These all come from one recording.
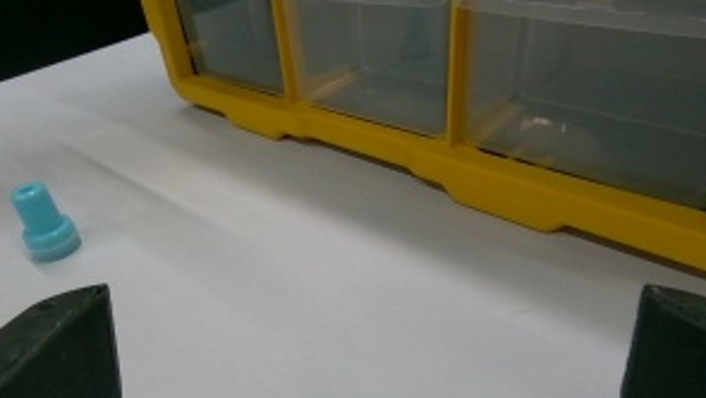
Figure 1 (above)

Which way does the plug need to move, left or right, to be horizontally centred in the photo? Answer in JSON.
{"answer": "right"}
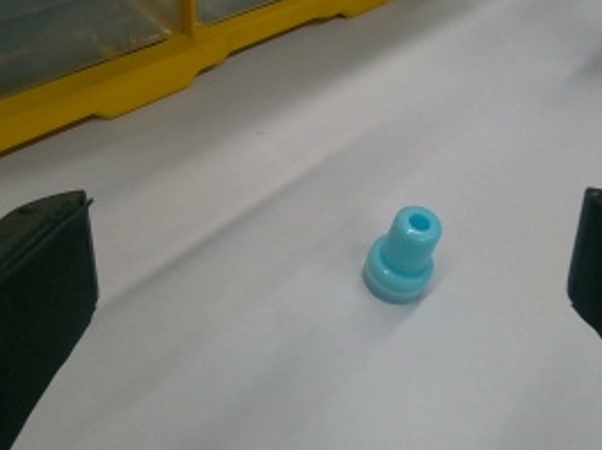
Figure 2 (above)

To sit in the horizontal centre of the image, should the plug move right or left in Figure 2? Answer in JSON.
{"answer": "left"}
